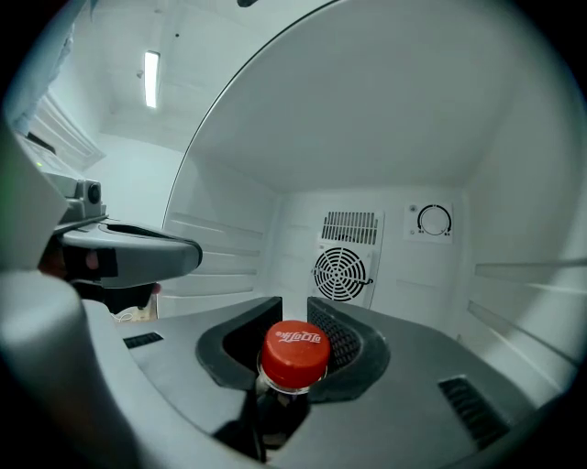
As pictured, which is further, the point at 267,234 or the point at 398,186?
the point at 267,234

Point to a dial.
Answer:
(433,220)

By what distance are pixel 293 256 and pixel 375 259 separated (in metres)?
0.286

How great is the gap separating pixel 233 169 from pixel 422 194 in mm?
603

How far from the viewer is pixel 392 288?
311 mm

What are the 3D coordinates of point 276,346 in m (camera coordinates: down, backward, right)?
(0.066, -0.063, -0.011)

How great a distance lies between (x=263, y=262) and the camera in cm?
56.7

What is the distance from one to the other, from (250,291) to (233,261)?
157mm

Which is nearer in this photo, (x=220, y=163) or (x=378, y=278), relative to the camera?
(x=378, y=278)

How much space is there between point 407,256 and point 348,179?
0.901 feet

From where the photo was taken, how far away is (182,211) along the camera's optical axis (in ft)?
1.116

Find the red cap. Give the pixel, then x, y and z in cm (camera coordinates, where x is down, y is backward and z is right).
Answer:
[296, 353], at (6.8, -6.0, 0.1)

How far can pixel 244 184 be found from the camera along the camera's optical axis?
1.592ft

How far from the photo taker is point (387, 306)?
304mm

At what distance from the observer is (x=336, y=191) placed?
1.522ft

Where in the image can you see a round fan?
(341, 272)

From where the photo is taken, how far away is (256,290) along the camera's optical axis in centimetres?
54.7

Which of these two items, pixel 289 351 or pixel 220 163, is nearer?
pixel 289 351

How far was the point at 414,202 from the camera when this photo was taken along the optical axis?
0.316m

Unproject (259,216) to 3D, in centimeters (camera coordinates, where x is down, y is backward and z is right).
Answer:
(-4.9, -54.5, -14.7)
